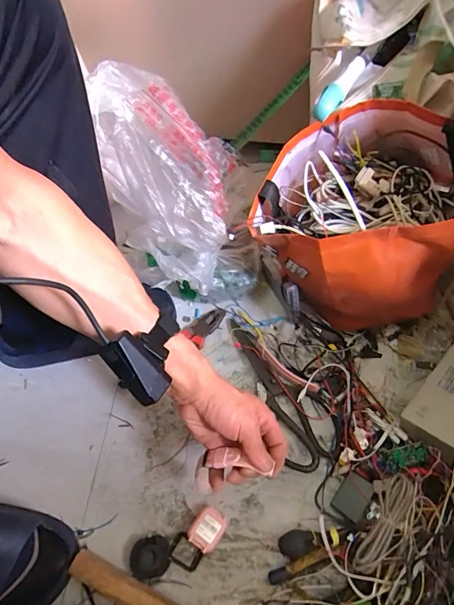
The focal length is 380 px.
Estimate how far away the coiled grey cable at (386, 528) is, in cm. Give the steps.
Edges: (406, 475), (369, 574)
Actual size ≈ 13.0 cm
Size in the image = sqrt((406 - 369)^2 + (574 - 475)^2) = 106 px
Depth = focal length * actual size / size in the image = 380 * 13.0 / 106 = 46.6 cm
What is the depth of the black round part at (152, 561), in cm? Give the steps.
Edges: (149, 535), (149, 582)
Actual size ≈ 6.0 cm
Size in the image = 582 - 535 = 47 px
Depth = focal length * actual size / size in the image = 380 * 6.0 / 47 = 48.5 cm
